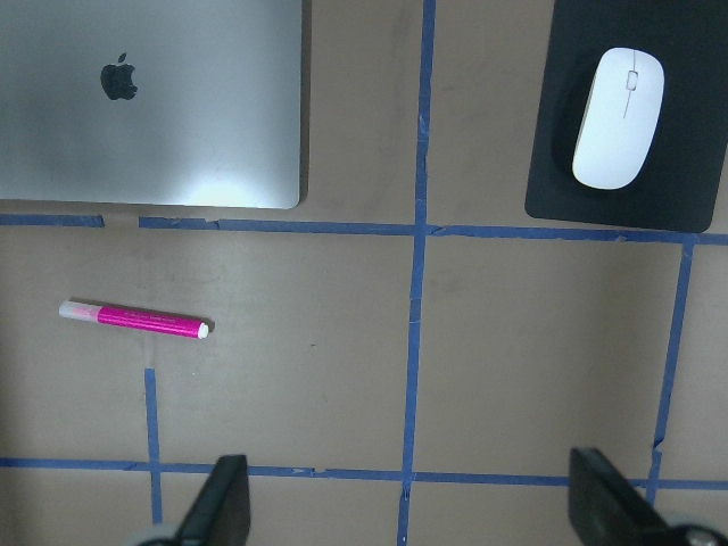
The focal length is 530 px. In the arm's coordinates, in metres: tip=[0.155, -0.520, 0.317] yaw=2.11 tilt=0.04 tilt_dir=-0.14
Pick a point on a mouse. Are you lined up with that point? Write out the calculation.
Mouse: pixel (620, 118)
Going straight down, the gripper lands at: (390, 292)
Offset right in the image ≈ 0.186 m
Offset up in the image ≈ 0.145 m
Image right, in the arm's axes = (cos(yaw), sin(yaw)) = (cos(2.11), sin(2.11)) = (-0.513, 0.858)
Image up, in the arm's axes = (-sin(yaw), cos(yaw)) = (-0.858, -0.513)
Move = offset right × image right + offset up × image up = 0.186 × (-0.513, 0.858) + 0.145 × (-0.858, -0.513) = (-0.220, 0.085) m
New position = tip + move = (0.155, -0.520) + (-0.220, 0.085) = (-0.065, -0.435) m
Distance to move = √((-0.220)² + 0.085²) = 0.236 m
Lined up (within 0.02 m)? 0.236 ≥ 0.02, so no
